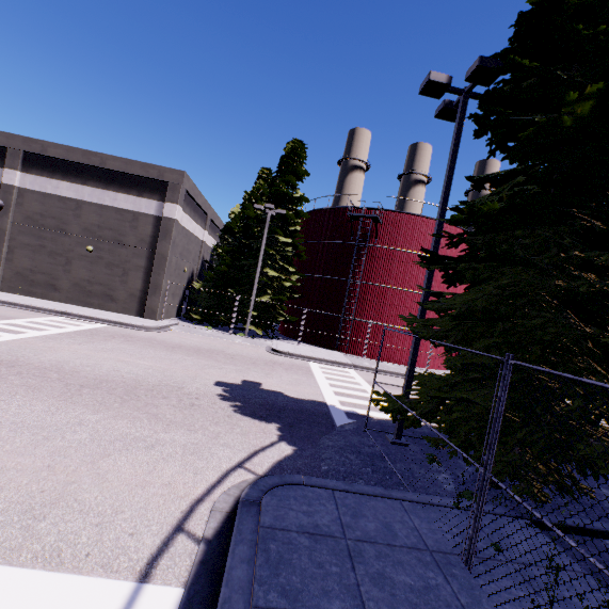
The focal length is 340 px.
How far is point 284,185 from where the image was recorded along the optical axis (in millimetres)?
28123

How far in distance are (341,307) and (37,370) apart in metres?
21.6

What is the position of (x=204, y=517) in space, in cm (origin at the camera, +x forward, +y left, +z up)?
(507, 150, -320)

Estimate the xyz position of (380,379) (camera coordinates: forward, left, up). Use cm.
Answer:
(1987, -444, -437)

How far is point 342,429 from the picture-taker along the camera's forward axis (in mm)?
10009

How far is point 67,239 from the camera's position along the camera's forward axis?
80.2 feet

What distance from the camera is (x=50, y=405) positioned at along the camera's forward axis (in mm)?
7909

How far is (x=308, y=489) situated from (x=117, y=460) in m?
3.50

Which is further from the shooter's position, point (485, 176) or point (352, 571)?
point (485, 176)

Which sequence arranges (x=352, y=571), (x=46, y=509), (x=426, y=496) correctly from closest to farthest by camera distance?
1. (x=352, y=571)
2. (x=46, y=509)
3. (x=426, y=496)

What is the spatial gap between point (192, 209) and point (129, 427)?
80.2 feet

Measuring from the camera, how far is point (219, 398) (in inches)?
424

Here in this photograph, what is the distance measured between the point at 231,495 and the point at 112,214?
24.7 meters

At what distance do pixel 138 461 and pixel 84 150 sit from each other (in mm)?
25663

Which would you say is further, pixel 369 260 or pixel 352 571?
pixel 369 260

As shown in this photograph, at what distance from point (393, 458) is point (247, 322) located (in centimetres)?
1913

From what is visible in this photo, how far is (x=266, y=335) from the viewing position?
95.9 ft

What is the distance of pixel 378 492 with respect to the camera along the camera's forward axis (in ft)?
20.4

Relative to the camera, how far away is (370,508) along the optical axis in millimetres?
5685

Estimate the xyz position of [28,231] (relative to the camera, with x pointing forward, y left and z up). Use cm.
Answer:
(2426, 1946, 510)

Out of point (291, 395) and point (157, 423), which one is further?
point (291, 395)

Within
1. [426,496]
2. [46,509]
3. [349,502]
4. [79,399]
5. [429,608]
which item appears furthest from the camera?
[79,399]

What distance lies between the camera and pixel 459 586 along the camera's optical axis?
429cm
